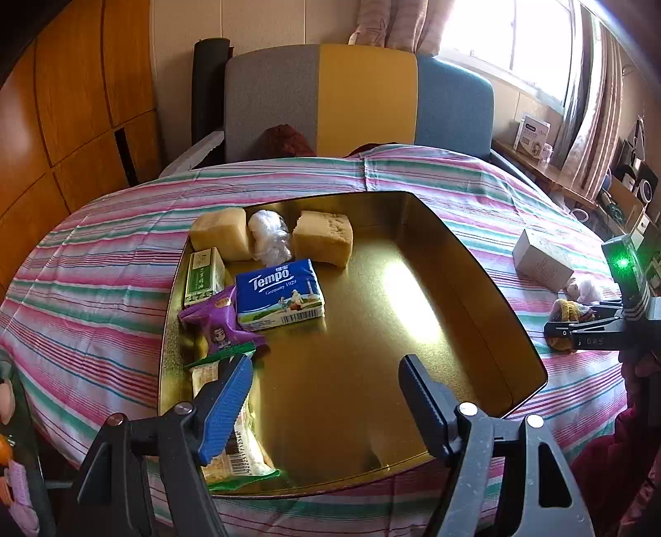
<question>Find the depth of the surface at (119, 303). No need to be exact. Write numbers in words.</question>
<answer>two hundred forty millimetres</answer>
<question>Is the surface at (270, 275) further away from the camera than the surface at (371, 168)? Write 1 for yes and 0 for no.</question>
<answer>0</answer>
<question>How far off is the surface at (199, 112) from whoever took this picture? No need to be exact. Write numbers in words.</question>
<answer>seven hundred ninety-three millimetres</answer>
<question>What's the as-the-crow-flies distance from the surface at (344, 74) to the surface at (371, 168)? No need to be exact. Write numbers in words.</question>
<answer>five hundred eighty-nine millimetres</answer>
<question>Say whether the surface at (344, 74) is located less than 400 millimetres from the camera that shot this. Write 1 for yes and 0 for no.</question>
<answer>0</answer>
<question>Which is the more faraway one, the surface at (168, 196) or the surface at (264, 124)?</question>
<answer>the surface at (264, 124)</answer>
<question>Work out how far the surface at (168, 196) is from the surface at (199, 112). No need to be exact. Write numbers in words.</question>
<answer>seven hundred eighteen millimetres</answer>
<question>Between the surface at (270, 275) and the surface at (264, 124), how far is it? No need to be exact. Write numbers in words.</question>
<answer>eight hundred sixty-seven millimetres</answer>
